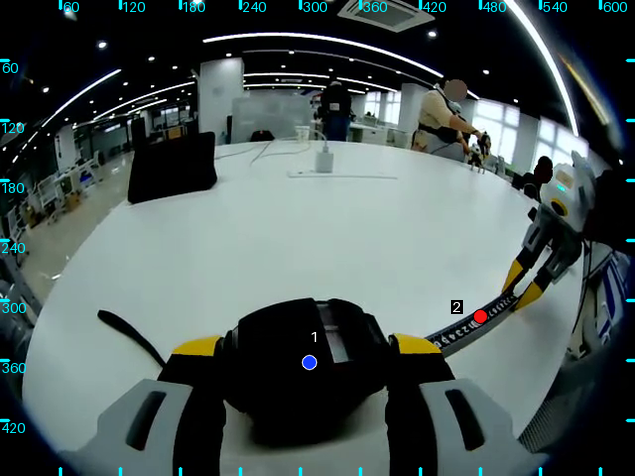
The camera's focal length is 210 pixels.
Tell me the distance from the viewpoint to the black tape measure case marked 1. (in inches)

Approx. 2.7 inches

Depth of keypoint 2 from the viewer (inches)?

Approx. 6.6 inches

